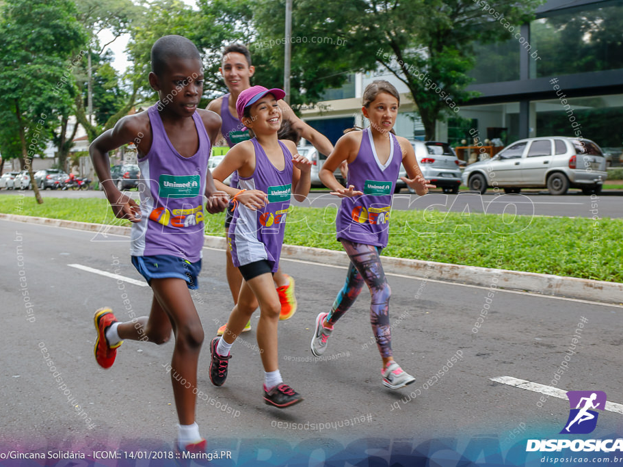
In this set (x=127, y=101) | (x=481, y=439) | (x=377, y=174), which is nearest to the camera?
(x=481, y=439)

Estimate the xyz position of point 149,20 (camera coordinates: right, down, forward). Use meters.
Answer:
(-7.33, -9.65, 29.05)

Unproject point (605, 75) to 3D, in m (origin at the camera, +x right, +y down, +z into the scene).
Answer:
(10.74, -5.77, 23.55)

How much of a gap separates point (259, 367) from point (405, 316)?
1793 millimetres

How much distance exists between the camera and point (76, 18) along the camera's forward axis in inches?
822

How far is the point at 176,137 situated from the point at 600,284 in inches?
191

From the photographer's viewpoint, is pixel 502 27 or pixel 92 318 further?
pixel 502 27

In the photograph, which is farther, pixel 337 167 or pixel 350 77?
pixel 350 77

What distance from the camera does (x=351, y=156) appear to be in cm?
395

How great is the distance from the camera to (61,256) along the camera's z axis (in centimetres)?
966

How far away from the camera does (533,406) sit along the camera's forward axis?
11.4ft

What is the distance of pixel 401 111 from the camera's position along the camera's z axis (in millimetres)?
28555

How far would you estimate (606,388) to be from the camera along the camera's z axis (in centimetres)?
373

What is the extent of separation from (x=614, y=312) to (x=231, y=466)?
164 inches

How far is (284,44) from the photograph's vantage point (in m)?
21.0

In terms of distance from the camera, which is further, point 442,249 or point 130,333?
point 442,249

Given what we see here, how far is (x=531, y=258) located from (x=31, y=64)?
13.5 m

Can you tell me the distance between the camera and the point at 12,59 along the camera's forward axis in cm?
1589

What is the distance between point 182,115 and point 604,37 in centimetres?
2442

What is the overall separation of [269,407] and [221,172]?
1330 millimetres

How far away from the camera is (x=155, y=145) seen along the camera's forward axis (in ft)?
9.61

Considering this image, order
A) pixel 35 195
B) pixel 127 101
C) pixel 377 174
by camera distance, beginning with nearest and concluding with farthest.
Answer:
1. pixel 377 174
2. pixel 35 195
3. pixel 127 101

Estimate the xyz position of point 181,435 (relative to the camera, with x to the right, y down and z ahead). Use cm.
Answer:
(-56, 87, 276)
